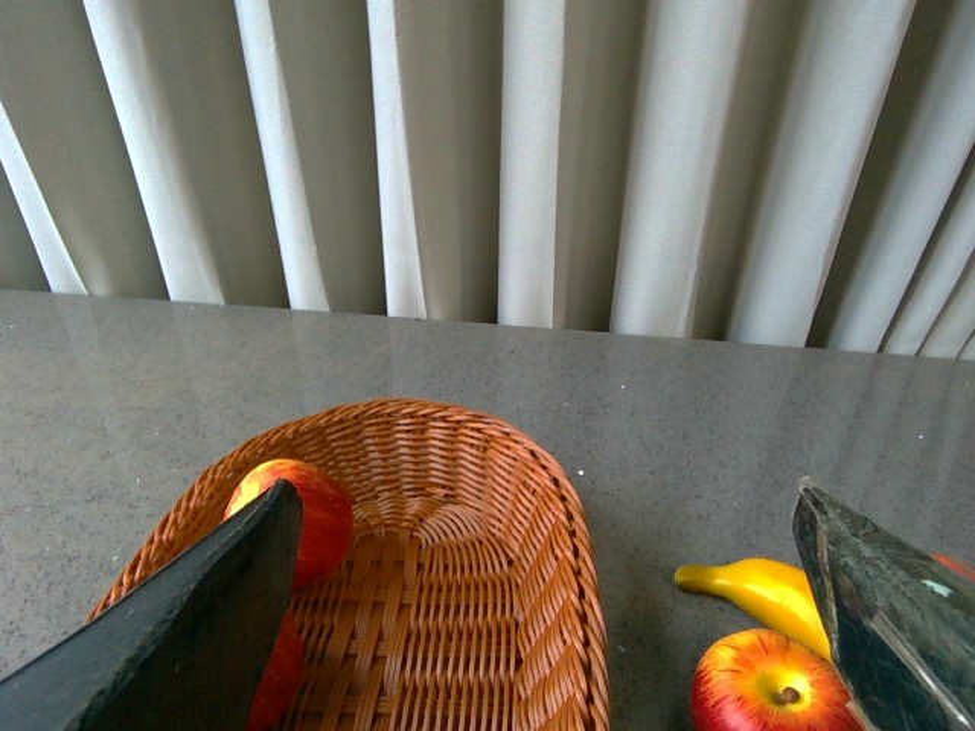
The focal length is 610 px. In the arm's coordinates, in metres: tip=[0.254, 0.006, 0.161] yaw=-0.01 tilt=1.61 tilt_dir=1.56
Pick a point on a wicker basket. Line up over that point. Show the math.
Wicker basket: pixel (459, 617)
Spot straight below the gripper: below the image
Error right in the image ≈ -0.018 m
Error up in the image ≈ 0.162 m
Image right, in the arm's axes = (cos(yaw), sin(yaw)) = (cos(-0.01), sin(-0.01)) = (1.000, -0.010)
Image up, in the arm's axes = (-sin(yaw), cos(yaw)) = (0.010, 1.000)
Move = error right × image right + error up × image up = -0.018 × (1.000, -0.010) + 0.162 × (0.010, 1.000) = (-0.016, 0.162) m
Goal = tip + move = (0.254, 0.006) + (-0.016, 0.162) = (0.238, 0.168) m
Length of the move = √((-0.016)² + 0.162²) = 0.163 m
Already lined up (within 0.02 m)? 0.163 ≥ 0.02, so no
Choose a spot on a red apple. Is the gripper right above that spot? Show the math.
Red apple: pixel (759, 681)
Spot straight below the gripper: below the image
Error right in the image ≈ 0.119 m
Error up in the image ≈ 0.095 m
Image right, in the arm's axes = (cos(yaw), sin(yaw)) = (cos(-0.01), sin(-0.01)) = (1.000, -0.010)
Image up, in the arm's axes = (-sin(yaw), cos(yaw)) = (0.010, 1.000)
Move = error right × image right + error up × image up = 0.119 × (1.000, -0.010) + 0.095 × (0.010, 1.000) = (0.120, 0.094) m
Goal = tip + move = (0.254, 0.006) + (0.120, 0.094) = (0.374, 0.100) m
Length of the move = √(0.120² + 0.094²) = 0.152 m
Lined up (within 0.02 m)? 0.152 ≥ 0.02, so no
